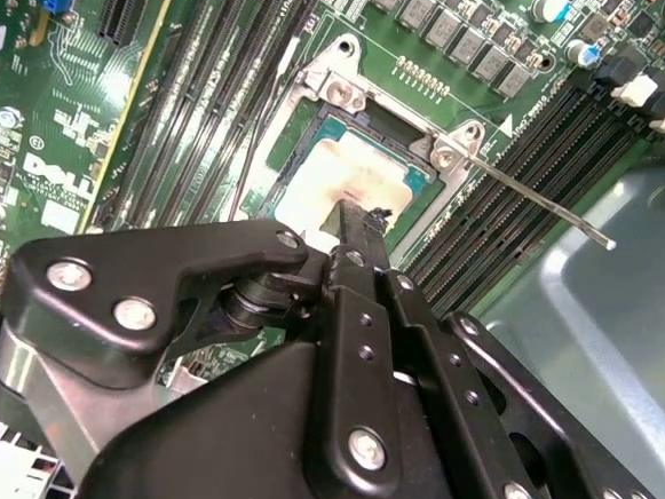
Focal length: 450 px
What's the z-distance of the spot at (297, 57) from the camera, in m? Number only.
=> 0.154
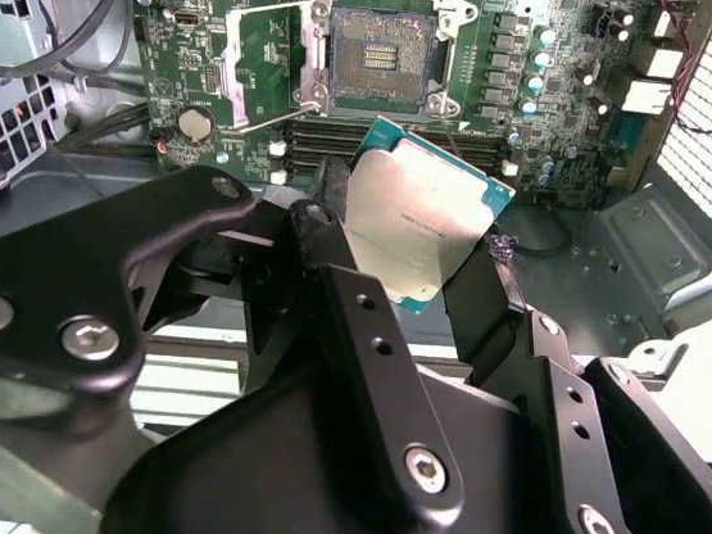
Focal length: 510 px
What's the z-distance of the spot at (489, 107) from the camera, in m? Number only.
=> 0.302
